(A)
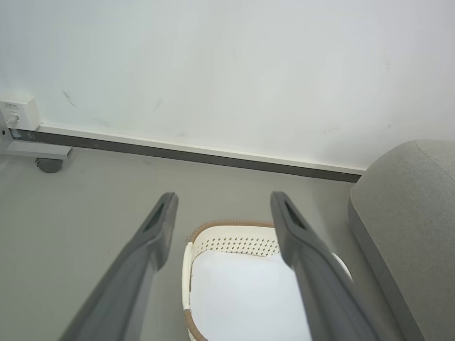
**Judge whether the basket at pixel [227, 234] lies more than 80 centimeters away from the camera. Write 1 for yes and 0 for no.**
0

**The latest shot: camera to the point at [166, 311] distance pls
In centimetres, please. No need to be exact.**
approximately 46 centimeters

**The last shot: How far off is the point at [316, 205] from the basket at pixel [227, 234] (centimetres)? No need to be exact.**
approximately 44 centimeters

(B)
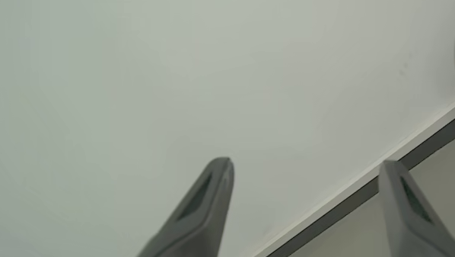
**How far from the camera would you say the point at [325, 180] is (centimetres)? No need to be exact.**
approximately 79 centimeters

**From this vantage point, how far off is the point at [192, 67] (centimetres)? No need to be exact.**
approximately 71 centimeters

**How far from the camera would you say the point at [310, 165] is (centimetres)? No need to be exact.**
approximately 78 centimeters

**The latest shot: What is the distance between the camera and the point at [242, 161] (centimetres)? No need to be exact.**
approximately 79 centimeters

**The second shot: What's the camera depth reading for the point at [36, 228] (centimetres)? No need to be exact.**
approximately 96 centimeters

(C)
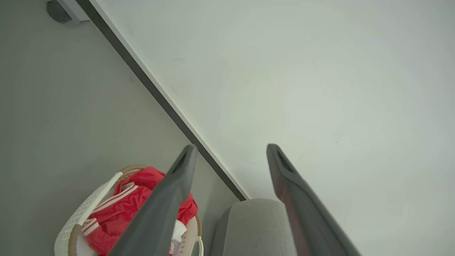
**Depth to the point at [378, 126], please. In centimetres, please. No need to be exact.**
approximately 67 centimeters

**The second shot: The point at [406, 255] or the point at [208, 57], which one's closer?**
the point at [406, 255]

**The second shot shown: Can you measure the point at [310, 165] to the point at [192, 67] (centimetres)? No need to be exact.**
approximately 31 centimeters

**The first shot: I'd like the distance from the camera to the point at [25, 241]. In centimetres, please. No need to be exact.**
approximately 50 centimeters

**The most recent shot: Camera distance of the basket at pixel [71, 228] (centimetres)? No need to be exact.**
approximately 27 centimeters

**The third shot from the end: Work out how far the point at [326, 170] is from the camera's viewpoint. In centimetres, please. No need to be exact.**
approximately 90 centimeters

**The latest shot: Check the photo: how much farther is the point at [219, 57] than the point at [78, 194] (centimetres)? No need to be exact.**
approximately 21 centimeters

